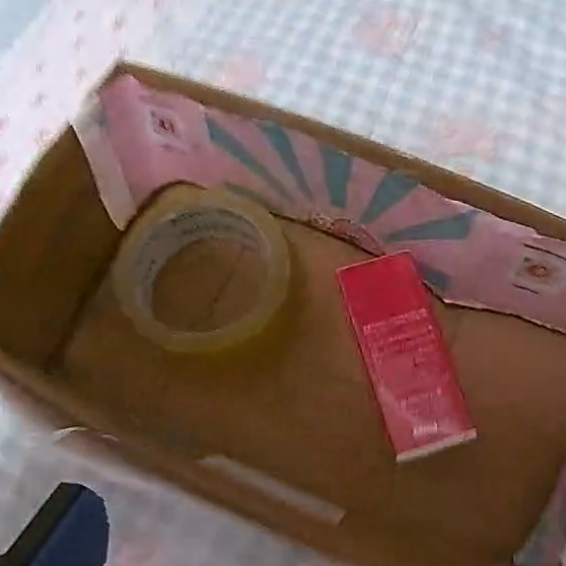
(1) open gripper how much for the red carton @ 409,353, in metres? Reply in plain English.
Solution: Width-wise, the red carton @ 409,353 comes in at 0.039 meters.
(2) The red carton @ 409,353 length, in metres? Reply in plain English.
Solution: The longest measurement of the red carton @ 409,353 is around 0.099 meters.
(3) What's the camera's distance to the red carton @ 409,353, in metres? Reply in plain English.
Solution: The distance between the lens and the red carton @ 409,353 is 0.291 meters.
